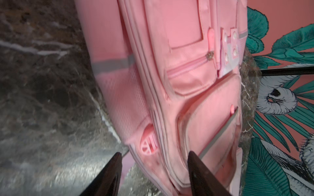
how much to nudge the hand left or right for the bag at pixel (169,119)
1.9 cm right

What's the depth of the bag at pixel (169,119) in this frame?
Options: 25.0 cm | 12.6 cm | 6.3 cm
12.6 cm

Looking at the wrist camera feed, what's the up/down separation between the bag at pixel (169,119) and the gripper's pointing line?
0.8 cm up

